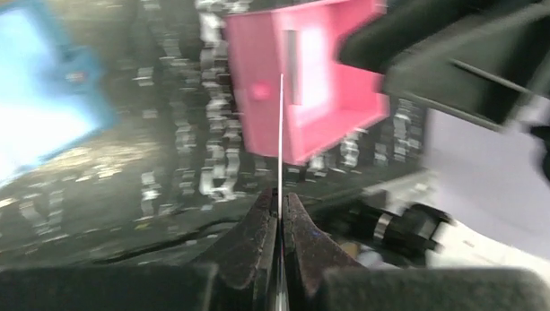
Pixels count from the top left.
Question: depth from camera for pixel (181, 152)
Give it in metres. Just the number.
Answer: 0.379

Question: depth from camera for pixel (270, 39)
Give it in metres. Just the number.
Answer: 0.350

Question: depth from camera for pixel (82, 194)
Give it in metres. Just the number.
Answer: 0.322

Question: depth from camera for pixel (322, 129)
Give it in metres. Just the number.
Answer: 0.457

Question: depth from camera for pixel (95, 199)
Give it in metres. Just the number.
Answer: 0.331

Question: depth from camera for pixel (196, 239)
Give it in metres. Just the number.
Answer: 0.414

